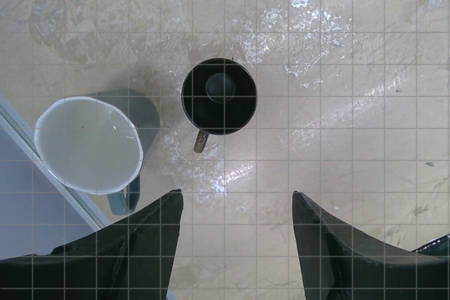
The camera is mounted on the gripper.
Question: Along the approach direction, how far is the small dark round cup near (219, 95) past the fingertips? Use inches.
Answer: About 6.9 inches.

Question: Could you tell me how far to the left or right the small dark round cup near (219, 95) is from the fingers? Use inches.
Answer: Left: 1.1 inches.

